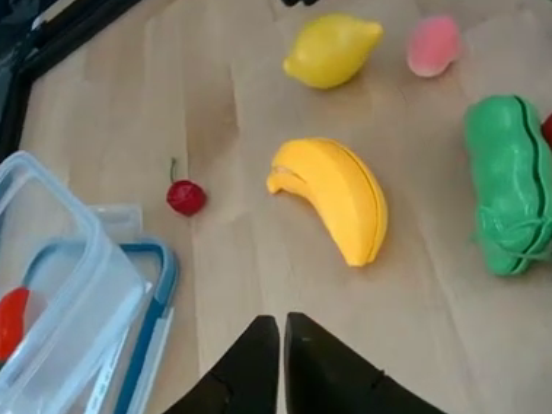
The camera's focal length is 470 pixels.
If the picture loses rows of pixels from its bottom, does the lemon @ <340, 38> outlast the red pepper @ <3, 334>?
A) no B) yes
B) yes

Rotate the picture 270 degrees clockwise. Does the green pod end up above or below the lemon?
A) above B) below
A) above

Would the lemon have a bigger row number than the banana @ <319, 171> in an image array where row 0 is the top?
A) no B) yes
A) no

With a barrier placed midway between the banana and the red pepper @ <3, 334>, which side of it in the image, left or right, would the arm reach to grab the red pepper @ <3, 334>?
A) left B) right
A) left

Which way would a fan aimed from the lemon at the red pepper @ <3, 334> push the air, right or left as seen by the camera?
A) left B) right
A) left

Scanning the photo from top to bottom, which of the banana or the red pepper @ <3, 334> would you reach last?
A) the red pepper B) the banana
A) the red pepper

